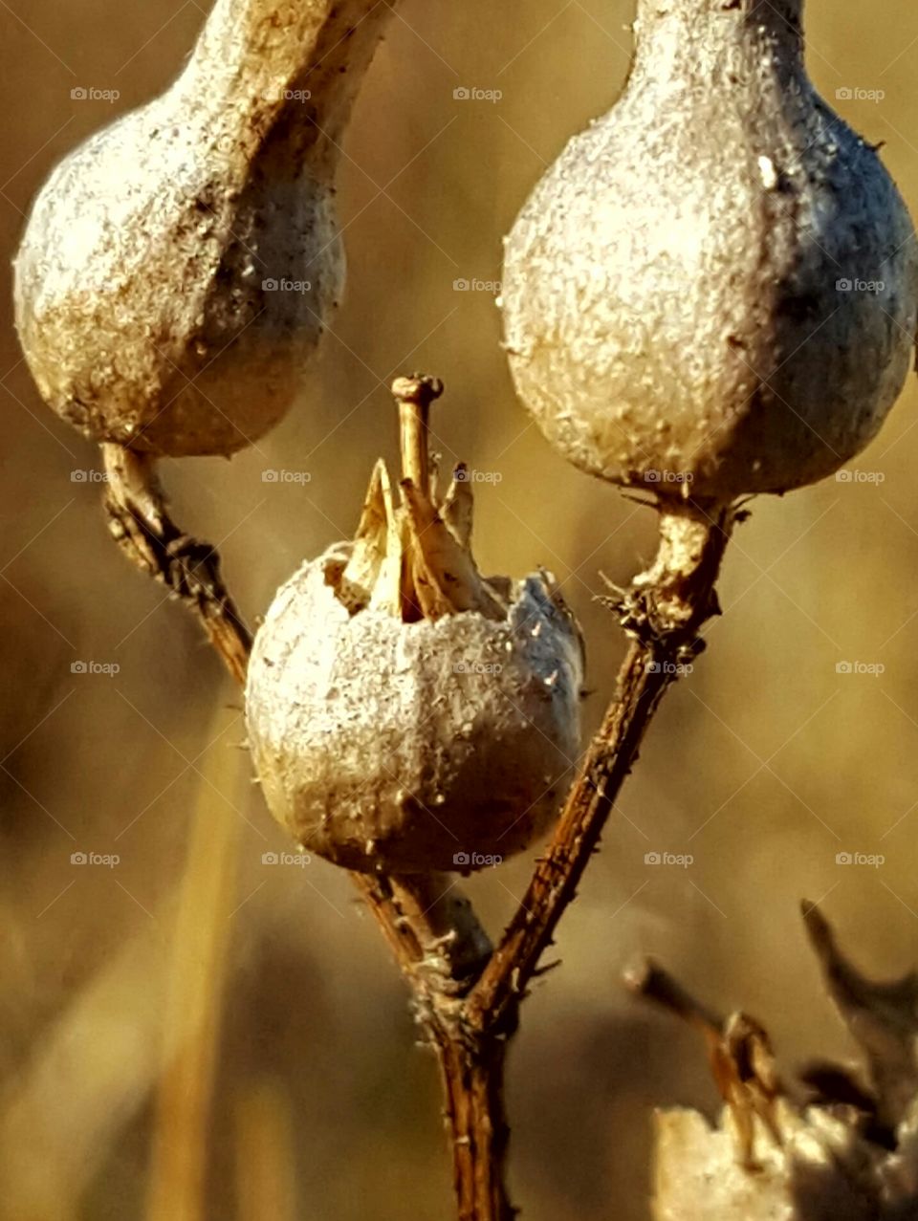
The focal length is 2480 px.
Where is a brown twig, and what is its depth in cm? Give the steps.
Location: (614, 746)
Endpoints: (490, 1028), (717, 512)
Span in the image = √((717 − 490)² + (1028 − 512)²) = 564 px
Actual span ≈ 1.7 cm
Depth = focal length × actual span ÷ span in the image = 2480 × 1.7 ÷ 564 = 7.5 cm
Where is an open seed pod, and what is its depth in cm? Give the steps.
Location: (414, 686)
Endpoints: (410, 379), (414, 869)
Span in the image = √((414 − 410)² + (869 − 379)²) = 490 px
Actual span ≈ 1.5 cm
Depth = focal length × actual span ÷ span in the image = 2480 × 1.5 ÷ 490 = 7.6 cm
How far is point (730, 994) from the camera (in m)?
0.109
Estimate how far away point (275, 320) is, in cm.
7.9
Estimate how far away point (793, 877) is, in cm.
10.9
